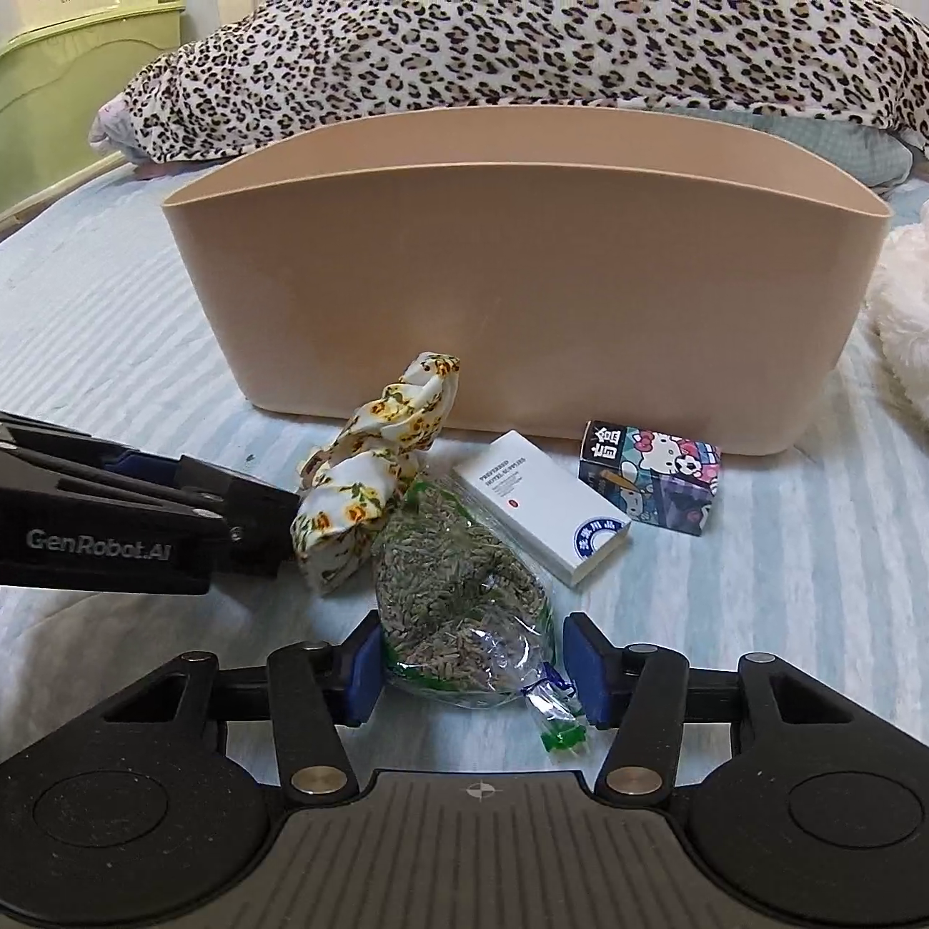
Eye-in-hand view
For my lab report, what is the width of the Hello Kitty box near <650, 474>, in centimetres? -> 3.4 centimetres
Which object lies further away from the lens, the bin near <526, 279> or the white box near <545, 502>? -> the white box
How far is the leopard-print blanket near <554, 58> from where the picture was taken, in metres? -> 0.486 metres
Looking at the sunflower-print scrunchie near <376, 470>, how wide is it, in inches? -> 1.2 inches
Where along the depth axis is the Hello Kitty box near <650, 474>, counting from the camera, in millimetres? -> 174 millimetres
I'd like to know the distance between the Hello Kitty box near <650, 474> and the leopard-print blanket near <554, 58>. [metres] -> 0.621 metres
